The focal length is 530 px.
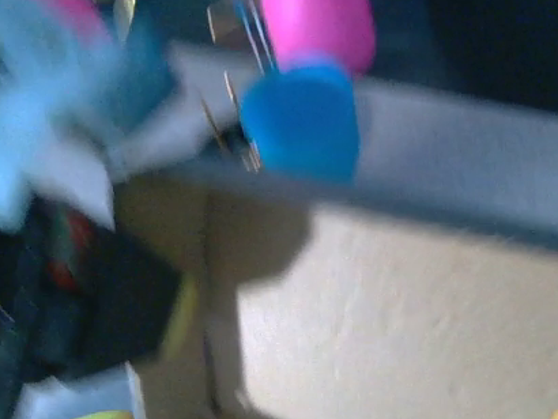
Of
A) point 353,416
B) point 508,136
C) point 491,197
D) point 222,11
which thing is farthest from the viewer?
point 222,11

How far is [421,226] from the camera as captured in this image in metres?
0.185

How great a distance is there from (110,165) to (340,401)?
0.453 ft

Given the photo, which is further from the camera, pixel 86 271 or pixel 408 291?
pixel 408 291

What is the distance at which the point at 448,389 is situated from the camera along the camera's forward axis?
20.1cm

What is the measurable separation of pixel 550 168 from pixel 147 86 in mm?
410

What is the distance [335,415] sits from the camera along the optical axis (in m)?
0.236

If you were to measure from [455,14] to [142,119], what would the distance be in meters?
0.382

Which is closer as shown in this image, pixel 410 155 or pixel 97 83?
pixel 97 83

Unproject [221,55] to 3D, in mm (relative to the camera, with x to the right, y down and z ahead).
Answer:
(-73, -200, 717)

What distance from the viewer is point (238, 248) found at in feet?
0.753

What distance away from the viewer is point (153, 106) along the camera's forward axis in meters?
0.204

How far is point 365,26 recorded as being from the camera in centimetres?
41.1

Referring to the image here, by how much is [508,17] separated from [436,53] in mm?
86

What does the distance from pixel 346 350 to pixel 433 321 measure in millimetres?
42

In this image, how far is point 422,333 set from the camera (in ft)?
0.656

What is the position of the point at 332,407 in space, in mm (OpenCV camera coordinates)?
(24, 90, 235)

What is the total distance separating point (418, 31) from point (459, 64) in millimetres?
52

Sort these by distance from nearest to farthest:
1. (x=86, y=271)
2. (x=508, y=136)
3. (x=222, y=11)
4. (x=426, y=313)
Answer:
(x=86, y=271)
(x=426, y=313)
(x=508, y=136)
(x=222, y=11)

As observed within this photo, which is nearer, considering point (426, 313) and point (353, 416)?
point (426, 313)

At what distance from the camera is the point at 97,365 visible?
0.643 feet

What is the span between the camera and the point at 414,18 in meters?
0.513

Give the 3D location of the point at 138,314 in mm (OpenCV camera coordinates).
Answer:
(-53, 40, 206)
